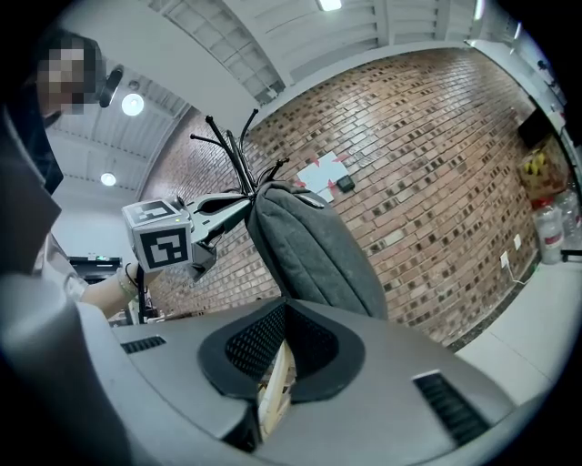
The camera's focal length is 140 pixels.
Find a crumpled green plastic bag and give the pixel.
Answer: Not in view
Tell me the distance from the viewpoint to the surface at (300, 131). [centimeters]
Answer: 93.8cm
Please determine how far apart the surface at (319, 207) and the surface at (373, 283) are. [centimeters]
Answer: 17.9cm
